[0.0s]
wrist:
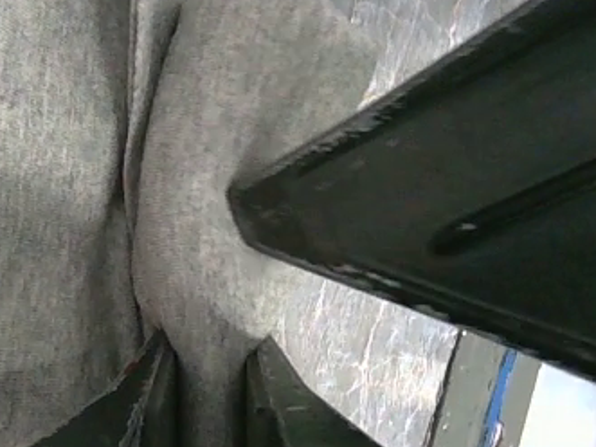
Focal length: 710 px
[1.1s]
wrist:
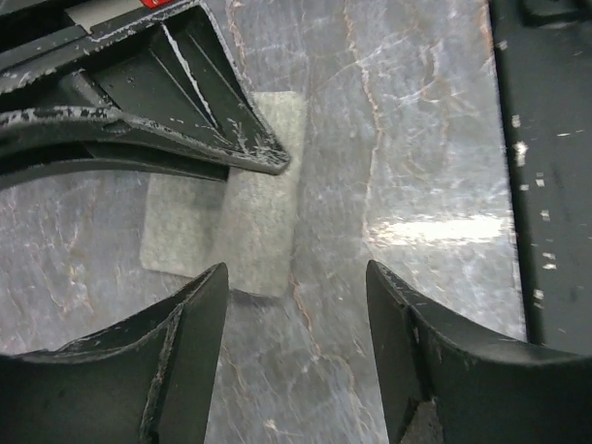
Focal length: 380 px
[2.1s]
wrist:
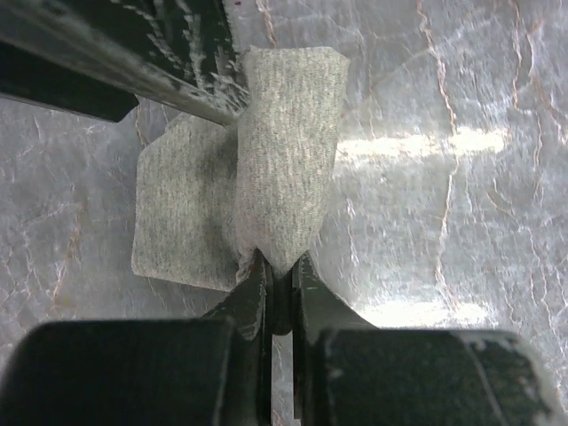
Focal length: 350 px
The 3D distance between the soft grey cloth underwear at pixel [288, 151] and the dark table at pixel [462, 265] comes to 9.6 centimetres.
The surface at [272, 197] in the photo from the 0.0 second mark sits 12.1 centimetres from the camera.
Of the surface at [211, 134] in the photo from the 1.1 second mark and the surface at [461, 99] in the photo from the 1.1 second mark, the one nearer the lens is the surface at [211, 134] in the photo from the 1.1 second mark.
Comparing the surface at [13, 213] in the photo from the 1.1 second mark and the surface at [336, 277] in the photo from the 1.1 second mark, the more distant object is the surface at [13, 213] in the photo from the 1.1 second mark.
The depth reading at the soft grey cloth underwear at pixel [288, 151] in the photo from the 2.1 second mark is 12.0 centimetres.
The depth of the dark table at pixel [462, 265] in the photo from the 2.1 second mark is 15.5 centimetres.
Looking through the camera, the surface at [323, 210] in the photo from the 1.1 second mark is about 20.9 centimetres away.
